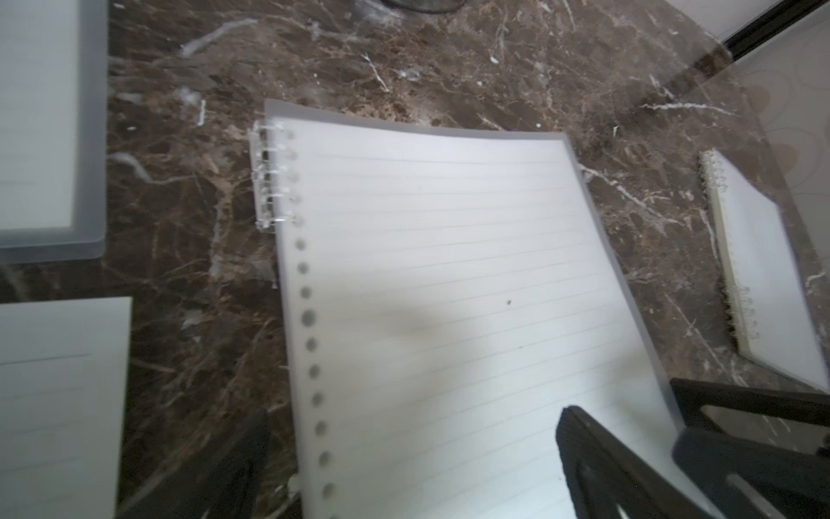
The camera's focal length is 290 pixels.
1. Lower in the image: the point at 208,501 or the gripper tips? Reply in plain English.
The point at 208,501 is lower in the image.
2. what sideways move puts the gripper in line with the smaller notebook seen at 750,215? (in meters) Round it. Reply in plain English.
Measured sideways from the fingers, the position of the smaller notebook seen at 750,215 is 0.38 meters to the right.
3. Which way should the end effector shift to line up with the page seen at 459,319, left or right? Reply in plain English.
The lateral correction needed for the page seen at 459,319 is to the right.
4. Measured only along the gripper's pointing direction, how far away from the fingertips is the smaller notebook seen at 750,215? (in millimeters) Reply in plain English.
The approach-axis offset between the TCP and the smaller notebook seen at 750,215 is 245 millimeters.
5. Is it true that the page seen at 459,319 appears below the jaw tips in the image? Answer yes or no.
No.
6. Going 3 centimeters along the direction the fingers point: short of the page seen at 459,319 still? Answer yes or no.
Yes.
